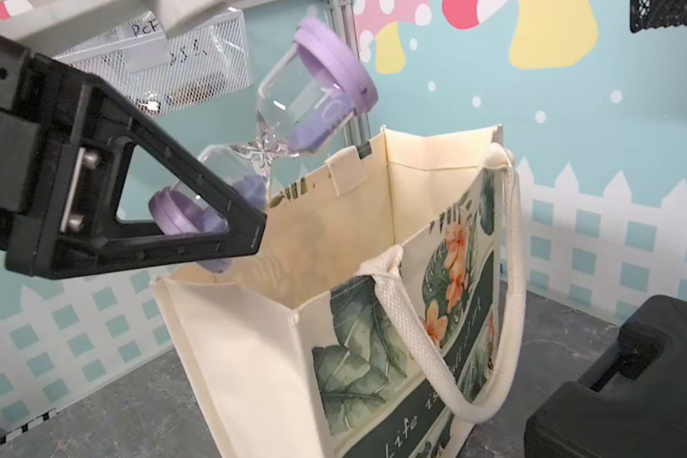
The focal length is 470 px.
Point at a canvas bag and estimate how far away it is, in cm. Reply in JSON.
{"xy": [343, 411], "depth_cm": 29.4}
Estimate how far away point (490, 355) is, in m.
0.491
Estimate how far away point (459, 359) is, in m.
0.397
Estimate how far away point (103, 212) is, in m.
0.162
